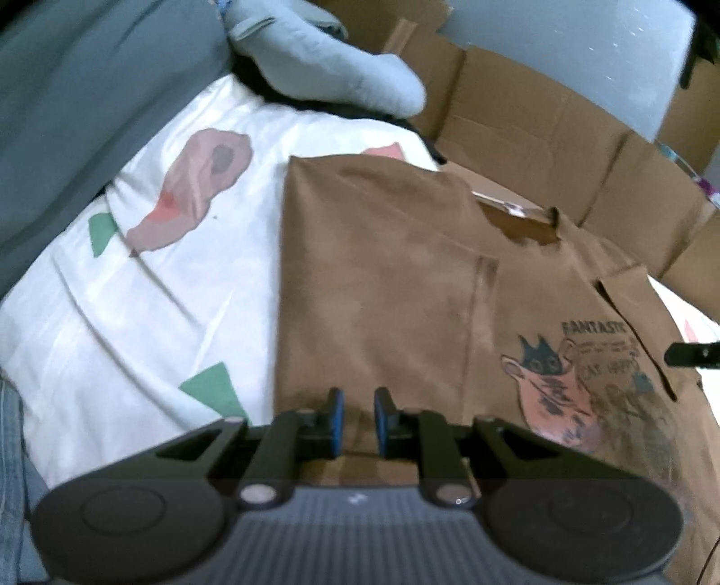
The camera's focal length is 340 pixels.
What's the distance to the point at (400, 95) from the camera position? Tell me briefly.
35.3 cm from the camera.
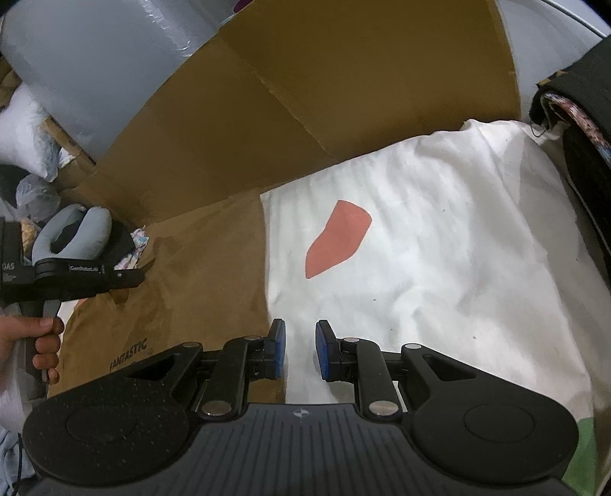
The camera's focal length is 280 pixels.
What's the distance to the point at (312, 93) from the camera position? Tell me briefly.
26.2 cm from the camera.
